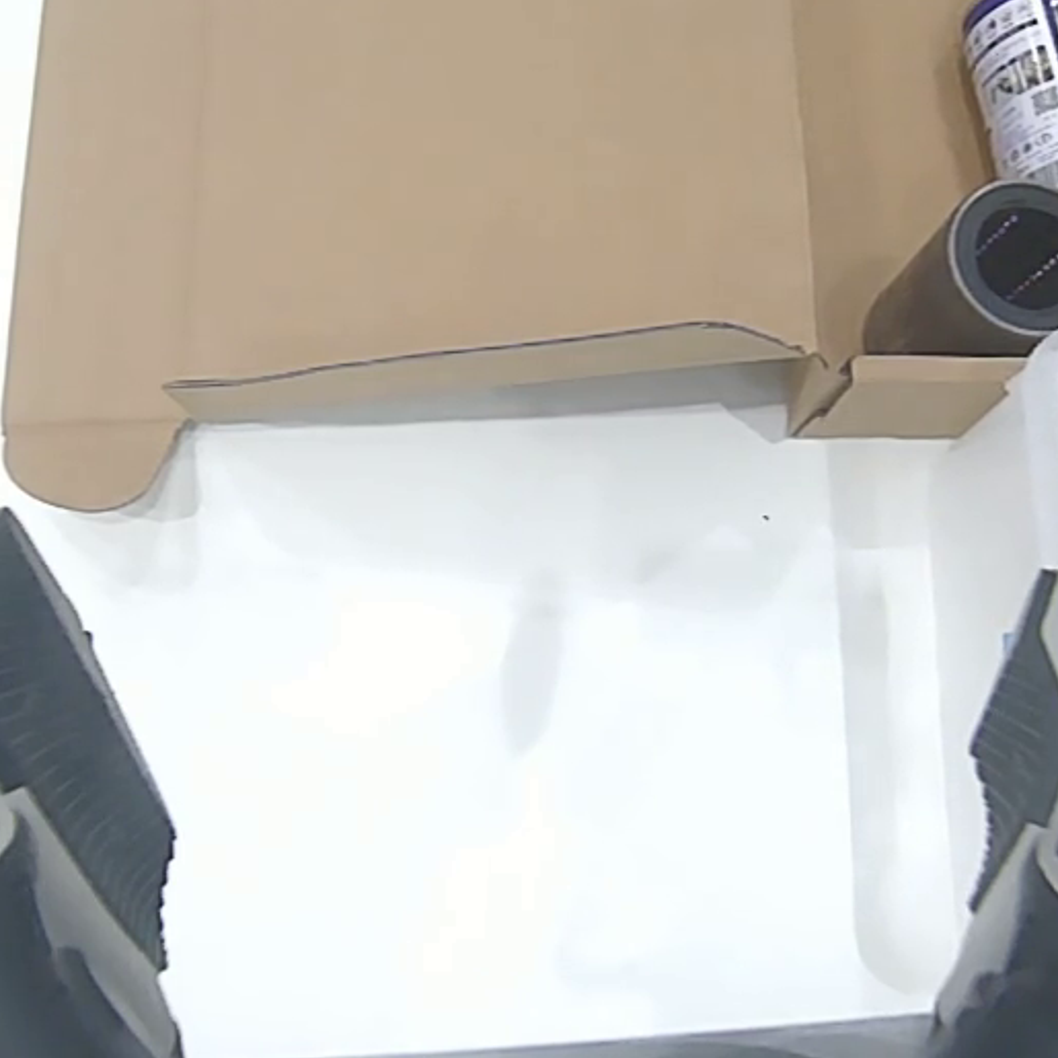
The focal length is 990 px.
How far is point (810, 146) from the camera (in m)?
0.369
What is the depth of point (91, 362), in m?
0.335
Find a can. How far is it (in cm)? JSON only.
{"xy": [1052, 83], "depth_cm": 32.9}
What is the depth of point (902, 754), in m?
0.330
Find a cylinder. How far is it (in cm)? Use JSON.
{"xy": [1009, 266], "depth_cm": 30.6}
